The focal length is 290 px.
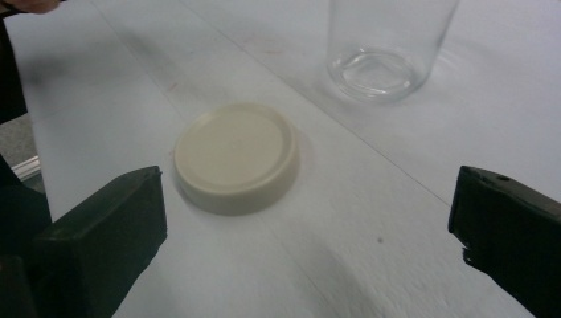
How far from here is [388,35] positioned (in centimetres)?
29.4

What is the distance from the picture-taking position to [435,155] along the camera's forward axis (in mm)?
195

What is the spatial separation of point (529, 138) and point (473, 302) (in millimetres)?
130

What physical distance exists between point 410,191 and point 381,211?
2.5 cm

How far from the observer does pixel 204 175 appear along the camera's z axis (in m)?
0.175

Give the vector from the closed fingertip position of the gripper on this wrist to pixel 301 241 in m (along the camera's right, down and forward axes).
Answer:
(0.003, 0.041, 0.054)

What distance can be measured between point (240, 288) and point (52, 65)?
31.1 centimetres

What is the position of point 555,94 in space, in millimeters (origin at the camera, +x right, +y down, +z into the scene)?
(214, -50, 222)

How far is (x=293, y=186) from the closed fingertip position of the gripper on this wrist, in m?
0.078

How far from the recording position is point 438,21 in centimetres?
30.3

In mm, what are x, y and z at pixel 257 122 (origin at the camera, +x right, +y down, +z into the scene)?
(-16, -25, 200)

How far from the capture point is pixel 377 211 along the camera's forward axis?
17.4 centimetres

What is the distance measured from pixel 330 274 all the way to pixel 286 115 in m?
0.125

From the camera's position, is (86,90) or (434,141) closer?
(434,141)

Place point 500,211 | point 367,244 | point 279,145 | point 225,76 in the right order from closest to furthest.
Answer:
point 500,211
point 367,244
point 279,145
point 225,76

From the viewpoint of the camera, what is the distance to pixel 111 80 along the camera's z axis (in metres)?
0.278

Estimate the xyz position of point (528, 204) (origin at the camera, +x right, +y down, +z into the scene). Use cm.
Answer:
(5.6, 1.0, 6.4)

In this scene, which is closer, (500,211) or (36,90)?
(500,211)

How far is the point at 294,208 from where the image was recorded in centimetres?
17.9

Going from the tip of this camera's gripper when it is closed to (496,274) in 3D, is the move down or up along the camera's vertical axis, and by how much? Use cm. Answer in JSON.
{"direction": "down", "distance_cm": 2.3}

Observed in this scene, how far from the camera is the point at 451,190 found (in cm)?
17.8

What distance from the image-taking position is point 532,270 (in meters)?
0.063

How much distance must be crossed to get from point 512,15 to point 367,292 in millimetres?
334

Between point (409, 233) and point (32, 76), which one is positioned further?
point (32, 76)

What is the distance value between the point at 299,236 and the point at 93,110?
0.697 ft

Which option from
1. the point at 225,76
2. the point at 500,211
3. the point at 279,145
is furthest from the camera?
the point at 225,76

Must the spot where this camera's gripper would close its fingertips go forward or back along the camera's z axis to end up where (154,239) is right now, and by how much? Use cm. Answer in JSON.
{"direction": "back", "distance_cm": 3.6}
